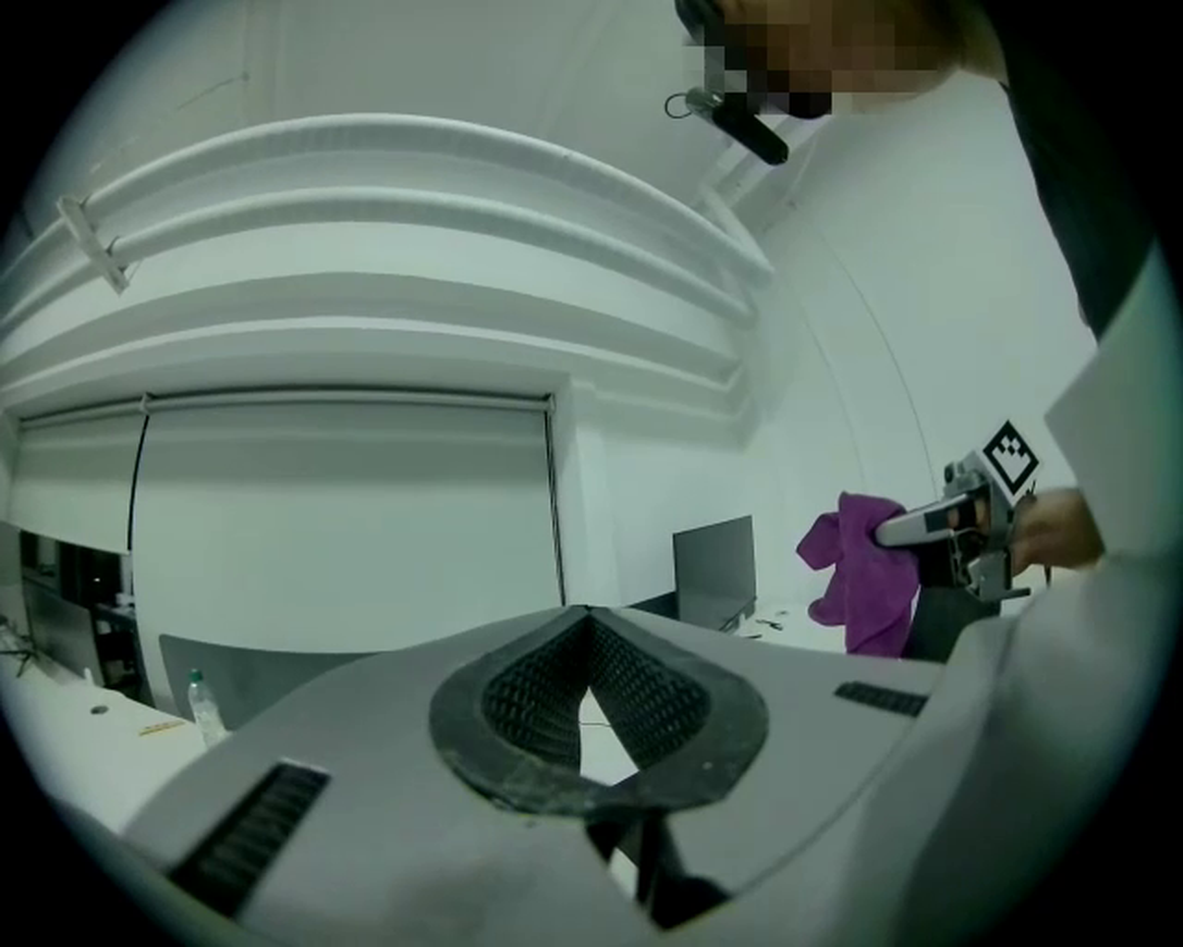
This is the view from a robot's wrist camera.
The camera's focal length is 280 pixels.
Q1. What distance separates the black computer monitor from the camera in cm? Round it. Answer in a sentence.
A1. It's 80cm away.

